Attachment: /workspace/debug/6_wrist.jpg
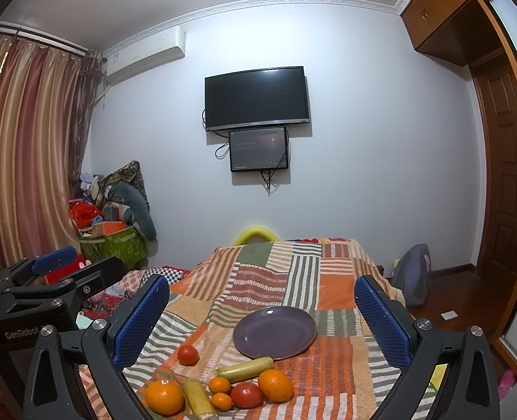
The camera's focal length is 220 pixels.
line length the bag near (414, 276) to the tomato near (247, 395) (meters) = 1.47
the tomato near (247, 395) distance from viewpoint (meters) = 0.25
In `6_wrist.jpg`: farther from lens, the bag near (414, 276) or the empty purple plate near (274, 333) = bag
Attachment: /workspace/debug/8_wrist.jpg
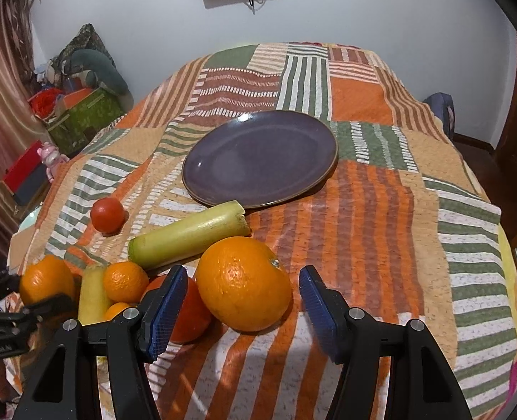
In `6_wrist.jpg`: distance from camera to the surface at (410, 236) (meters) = 1.43
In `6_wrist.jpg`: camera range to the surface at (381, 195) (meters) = 1.42
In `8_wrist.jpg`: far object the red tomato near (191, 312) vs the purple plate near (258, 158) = purple plate
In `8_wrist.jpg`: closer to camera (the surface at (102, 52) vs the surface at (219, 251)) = surface at (219, 251)
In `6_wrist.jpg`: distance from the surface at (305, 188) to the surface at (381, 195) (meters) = 0.57
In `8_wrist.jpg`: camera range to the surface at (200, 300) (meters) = 0.13
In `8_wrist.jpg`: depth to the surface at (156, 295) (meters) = 0.08
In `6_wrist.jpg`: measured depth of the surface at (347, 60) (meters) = 1.29
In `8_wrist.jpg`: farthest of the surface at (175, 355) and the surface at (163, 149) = surface at (163, 149)
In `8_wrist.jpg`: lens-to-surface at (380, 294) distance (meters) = 0.13
